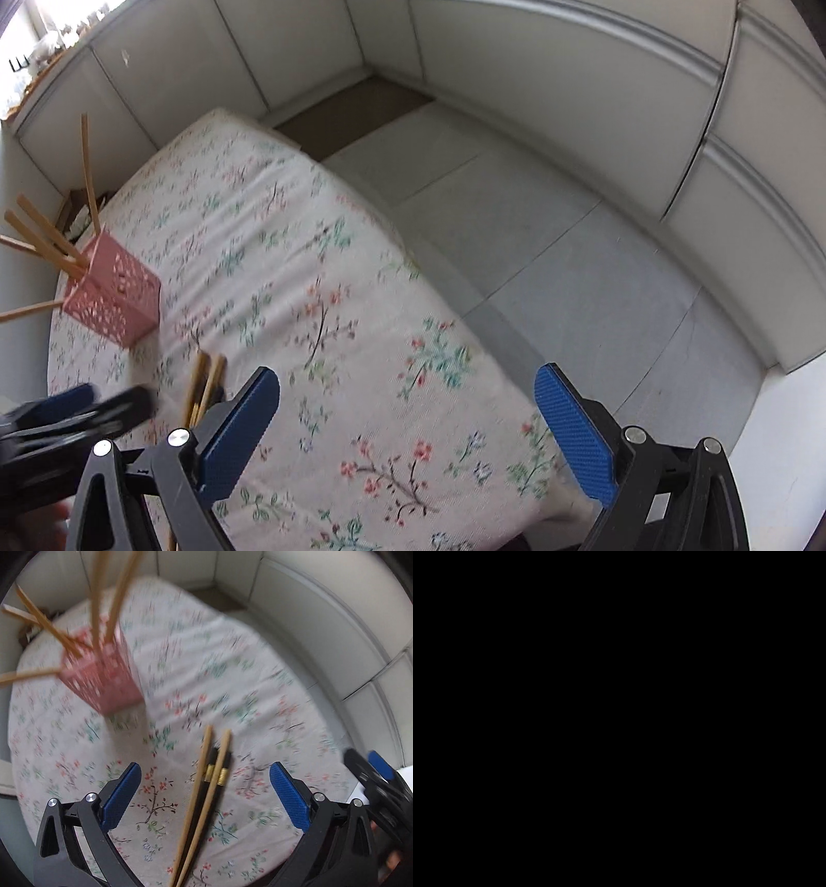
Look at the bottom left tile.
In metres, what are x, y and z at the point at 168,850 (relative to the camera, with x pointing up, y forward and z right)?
(-0.153, 0.137, -0.046)

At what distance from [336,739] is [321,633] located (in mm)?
473

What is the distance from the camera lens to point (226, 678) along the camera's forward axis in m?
0.22

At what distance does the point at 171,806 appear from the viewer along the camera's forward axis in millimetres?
159

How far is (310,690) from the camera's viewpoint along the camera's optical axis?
0.62 meters

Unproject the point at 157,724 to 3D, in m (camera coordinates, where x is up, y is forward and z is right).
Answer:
(-0.006, 0.192, -0.060)

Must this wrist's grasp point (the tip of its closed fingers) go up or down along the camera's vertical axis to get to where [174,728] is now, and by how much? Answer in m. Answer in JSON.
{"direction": "up", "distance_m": 0.024}

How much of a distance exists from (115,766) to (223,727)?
0.15 meters

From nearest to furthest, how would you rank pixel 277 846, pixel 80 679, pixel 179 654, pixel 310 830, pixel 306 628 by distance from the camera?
pixel 310 830 < pixel 80 679 < pixel 277 846 < pixel 179 654 < pixel 306 628

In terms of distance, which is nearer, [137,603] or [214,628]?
[214,628]

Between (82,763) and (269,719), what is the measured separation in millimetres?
265

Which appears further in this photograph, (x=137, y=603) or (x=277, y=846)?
(x=137, y=603)

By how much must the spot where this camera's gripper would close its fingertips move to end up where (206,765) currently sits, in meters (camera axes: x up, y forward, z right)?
(-0.017, 0.047, 0.000)

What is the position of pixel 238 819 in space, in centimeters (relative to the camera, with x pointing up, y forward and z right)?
(-11.6, 15.7, 3.7)

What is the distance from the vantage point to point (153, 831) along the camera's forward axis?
0.475 ft

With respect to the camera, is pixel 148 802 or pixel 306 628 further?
pixel 306 628

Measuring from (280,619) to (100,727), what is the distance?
2.824 ft

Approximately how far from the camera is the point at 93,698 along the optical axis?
15.0 cm

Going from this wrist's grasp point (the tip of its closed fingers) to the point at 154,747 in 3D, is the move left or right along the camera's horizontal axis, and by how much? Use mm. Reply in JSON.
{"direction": "left", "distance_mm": 62}

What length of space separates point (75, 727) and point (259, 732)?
26.7 cm

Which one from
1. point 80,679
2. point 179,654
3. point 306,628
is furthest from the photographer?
point 306,628

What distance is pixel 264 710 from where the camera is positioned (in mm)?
207

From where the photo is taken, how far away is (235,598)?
0.80 m

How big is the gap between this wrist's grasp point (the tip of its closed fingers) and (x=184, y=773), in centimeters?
5.6

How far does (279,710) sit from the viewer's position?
0.21m

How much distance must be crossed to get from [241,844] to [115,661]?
0.784ft

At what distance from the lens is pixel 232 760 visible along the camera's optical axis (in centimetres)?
18.2
